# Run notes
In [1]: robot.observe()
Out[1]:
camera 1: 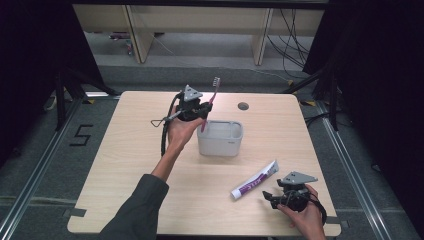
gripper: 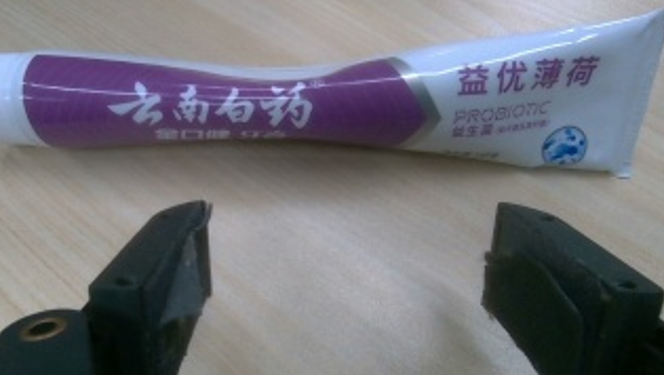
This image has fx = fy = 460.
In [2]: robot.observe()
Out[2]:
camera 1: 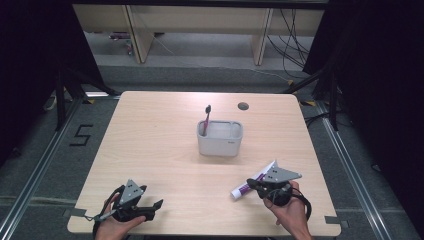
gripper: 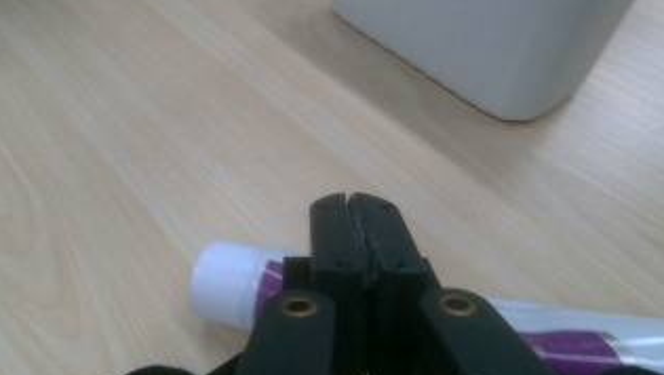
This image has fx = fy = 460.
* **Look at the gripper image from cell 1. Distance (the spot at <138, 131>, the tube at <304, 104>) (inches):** 1.9
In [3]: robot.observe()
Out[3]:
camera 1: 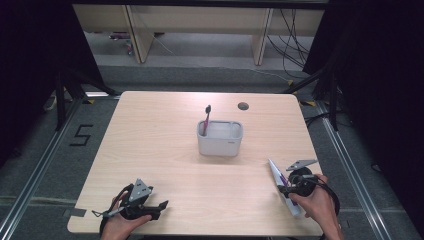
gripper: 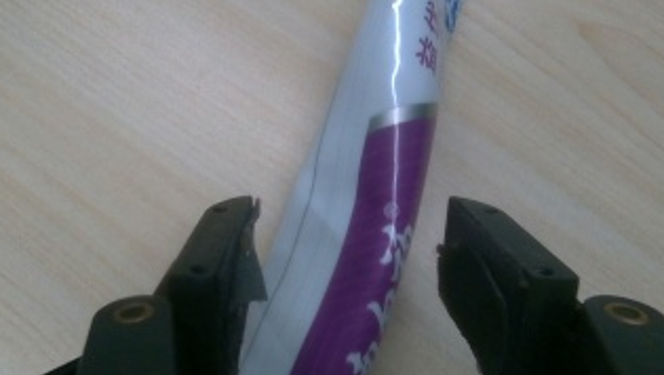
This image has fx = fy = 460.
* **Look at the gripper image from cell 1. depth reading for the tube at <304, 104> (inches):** 4.7
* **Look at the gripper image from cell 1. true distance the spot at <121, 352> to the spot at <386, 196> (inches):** 3.6
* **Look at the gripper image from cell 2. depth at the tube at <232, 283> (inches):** 5.4
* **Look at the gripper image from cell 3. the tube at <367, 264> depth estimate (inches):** 4.0
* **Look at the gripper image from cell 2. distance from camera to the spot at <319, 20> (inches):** 10.9
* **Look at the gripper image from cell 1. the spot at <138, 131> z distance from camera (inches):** 4.9
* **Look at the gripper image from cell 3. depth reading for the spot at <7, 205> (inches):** 5.0
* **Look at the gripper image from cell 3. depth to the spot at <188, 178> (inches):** 5.2
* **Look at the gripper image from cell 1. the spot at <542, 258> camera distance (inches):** 3.2
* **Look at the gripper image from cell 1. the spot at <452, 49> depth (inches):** 4.8
